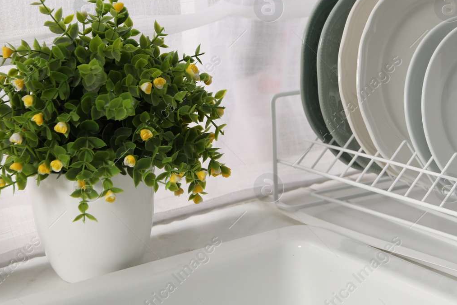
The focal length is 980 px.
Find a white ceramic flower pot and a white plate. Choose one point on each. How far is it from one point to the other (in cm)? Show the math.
White ceramic flower pot: pixel (91, 236), depth ~ 92.3 cm
White plate: pixel (404, 39), depth ~ 110.6 cm
Gap in the image plane ~ 36.3 cm
Depth gap = 110.6 - 92.3 = 18.3 cm
Distance = sqrt(gap in the image plane**2 + depth gap**2) = sqrt(36.3**2 + 18.3**2) = 40.7 cm
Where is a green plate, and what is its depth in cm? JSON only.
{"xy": [332, 55], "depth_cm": 109.2}
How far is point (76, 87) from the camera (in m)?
0.910
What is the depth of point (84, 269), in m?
0.937
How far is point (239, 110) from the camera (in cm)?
119.5
